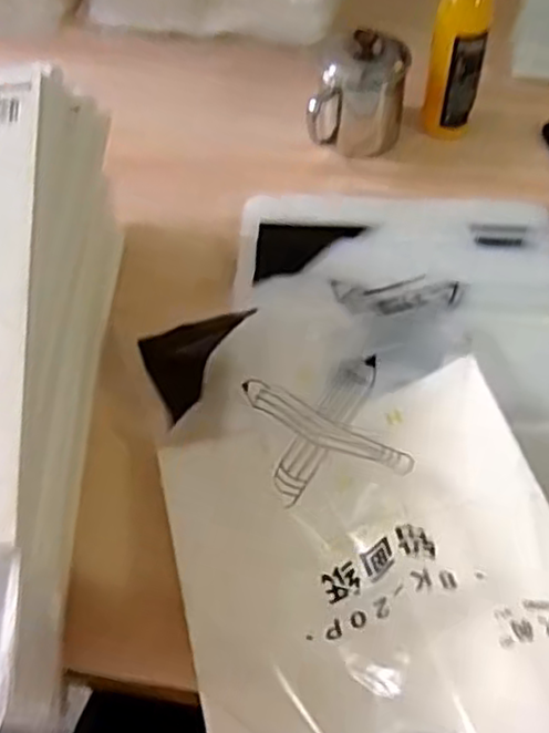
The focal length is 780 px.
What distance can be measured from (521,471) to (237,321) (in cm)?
25.5

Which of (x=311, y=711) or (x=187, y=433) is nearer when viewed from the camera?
(x=311, y=711)

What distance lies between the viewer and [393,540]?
47.6 centimetres

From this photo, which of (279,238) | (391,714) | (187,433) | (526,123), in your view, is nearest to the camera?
(391,714)

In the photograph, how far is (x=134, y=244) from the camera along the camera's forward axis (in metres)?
0.75

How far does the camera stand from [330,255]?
699 millimetres

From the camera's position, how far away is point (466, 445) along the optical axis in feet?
1.79

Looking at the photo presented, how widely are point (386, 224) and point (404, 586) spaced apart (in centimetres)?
37.7

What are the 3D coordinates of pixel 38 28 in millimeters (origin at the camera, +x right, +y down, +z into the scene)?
(-269, -385, 916)

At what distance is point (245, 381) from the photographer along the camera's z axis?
58.6cm

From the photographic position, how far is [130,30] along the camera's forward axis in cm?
90.2

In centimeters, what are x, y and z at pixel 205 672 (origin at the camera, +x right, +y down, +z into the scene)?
(-4.4, 19.4, 48.8)

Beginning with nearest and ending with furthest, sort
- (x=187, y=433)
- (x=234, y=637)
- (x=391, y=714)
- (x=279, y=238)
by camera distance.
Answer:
(x=391, y=714), (x=234, y=637), (x=187, y=433), (x=279, y=238)

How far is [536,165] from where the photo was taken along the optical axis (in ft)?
2.56

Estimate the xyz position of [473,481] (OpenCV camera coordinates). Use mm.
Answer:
(136, 79, 525)

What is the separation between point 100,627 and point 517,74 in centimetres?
69.4

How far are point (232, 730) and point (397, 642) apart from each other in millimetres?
114

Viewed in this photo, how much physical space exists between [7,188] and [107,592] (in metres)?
0.28

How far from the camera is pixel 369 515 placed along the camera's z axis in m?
0.50

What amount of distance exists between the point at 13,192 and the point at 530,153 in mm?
517

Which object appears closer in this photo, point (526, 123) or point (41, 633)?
point (41, 633)

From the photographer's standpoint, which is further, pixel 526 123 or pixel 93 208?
pixel 526 123

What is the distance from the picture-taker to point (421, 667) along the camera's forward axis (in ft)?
1.40
